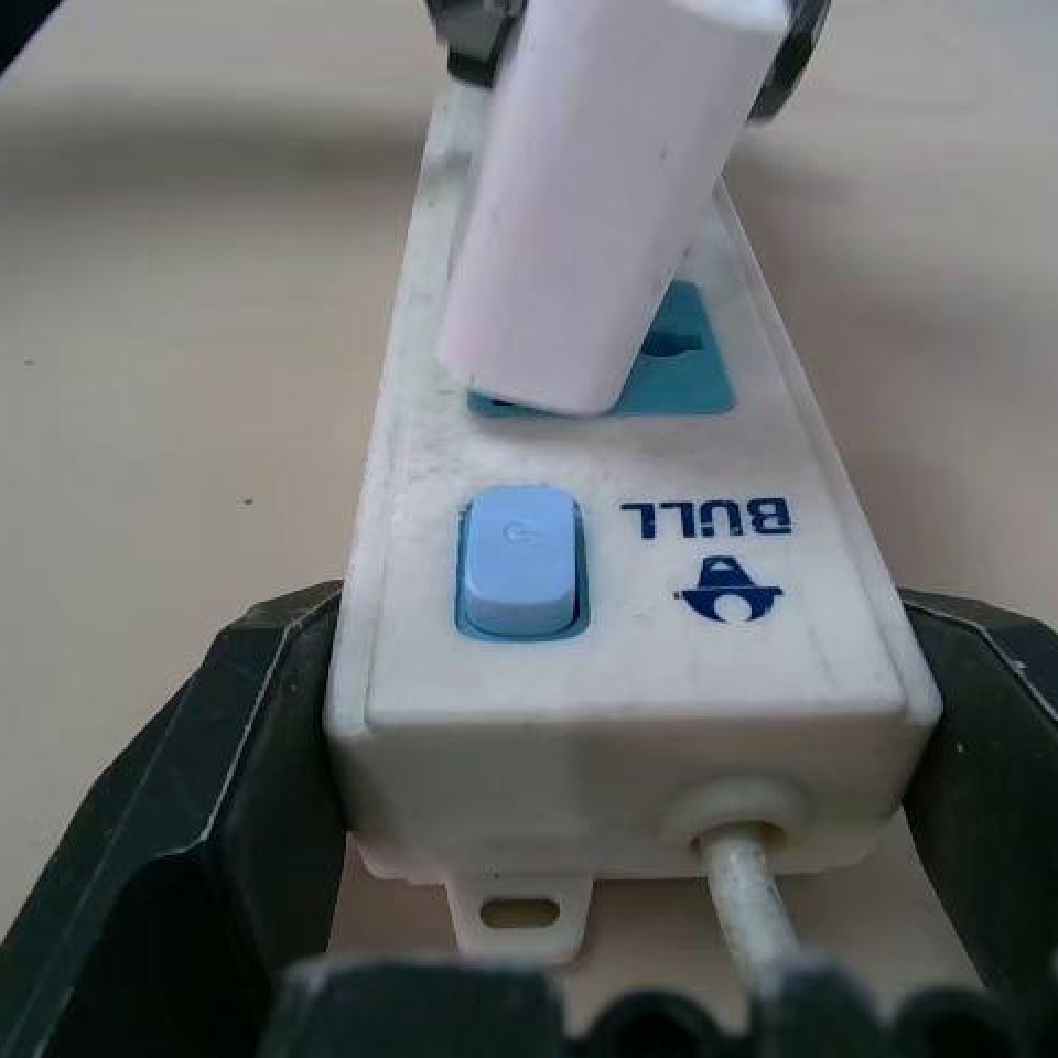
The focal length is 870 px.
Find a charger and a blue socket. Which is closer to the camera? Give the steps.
Charger: pixel (598, 199), depth: about 8.4 cm
Blue socket: pixel (675, 382), depth: about 10.6 cm
Depths: 8.4 < 10.6
Closer: charger
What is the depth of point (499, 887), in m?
0.091
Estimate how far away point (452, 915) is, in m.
0.095
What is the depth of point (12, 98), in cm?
26.0
